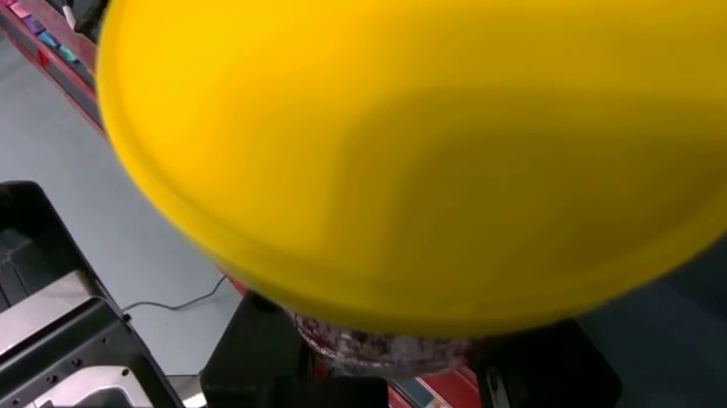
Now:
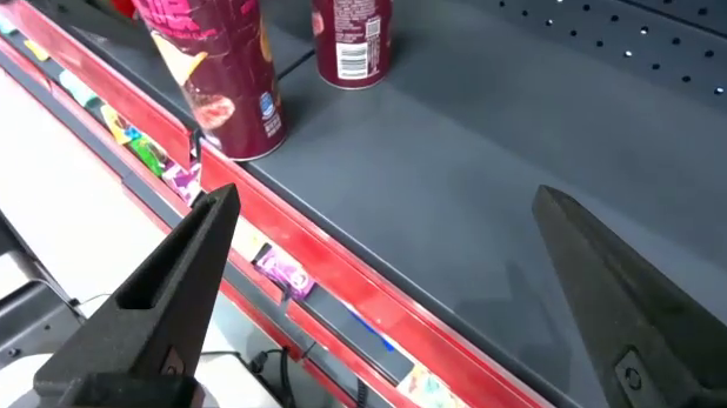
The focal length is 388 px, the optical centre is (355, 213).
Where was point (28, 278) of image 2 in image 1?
[90, 295]
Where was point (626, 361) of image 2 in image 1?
on the gripper
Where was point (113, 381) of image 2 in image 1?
on the gripper
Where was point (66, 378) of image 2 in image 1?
on the gripper
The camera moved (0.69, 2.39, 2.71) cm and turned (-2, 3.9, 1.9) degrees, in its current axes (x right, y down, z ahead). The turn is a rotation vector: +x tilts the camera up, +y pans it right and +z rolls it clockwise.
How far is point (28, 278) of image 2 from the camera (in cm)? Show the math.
Match in image 1: (90, 295)
Lens distortion: small
Corrected for the turn = (90, 295) rotated by (2, -3.9, -1.9) degrees = (54, 294)
Parallax in x = 54 − 28 = 26 px
Pixels from centre = 54 − 355 = -301 px
Depth = (focal length × move right − pixels from centre × move ahead) ÷ parallax = (388 × 0.69 − (-301) × 2.71) ÷ 26 = (267.72 − (-815.71)) ÷ 26 = 1083.43 ÷ 26 = 41.7 cm
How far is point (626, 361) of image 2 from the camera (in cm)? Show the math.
Match in image 1: it moves with the camera, so can't triangulate
Depth by eye ≈ 8.1 cm
